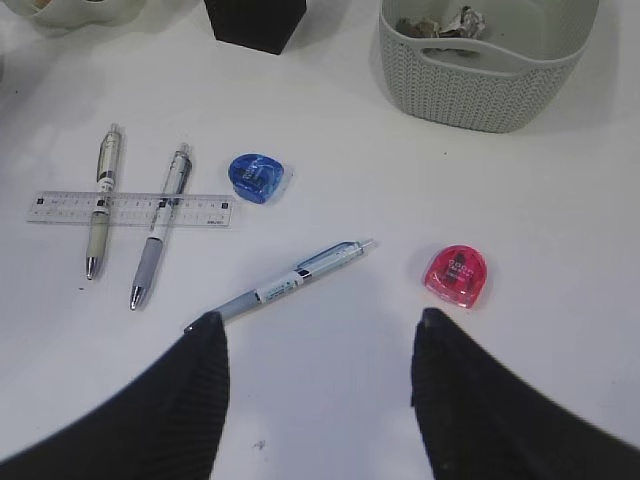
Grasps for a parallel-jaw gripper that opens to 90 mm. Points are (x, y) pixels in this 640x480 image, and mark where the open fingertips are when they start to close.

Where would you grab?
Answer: [[416, 260], [496, 294]]

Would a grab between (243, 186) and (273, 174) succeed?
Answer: No

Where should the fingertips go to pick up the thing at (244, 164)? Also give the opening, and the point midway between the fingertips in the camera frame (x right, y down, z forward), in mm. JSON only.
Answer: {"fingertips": [[220, 192], [295, 168]], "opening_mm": 64, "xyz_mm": [-52, -34, 401]}

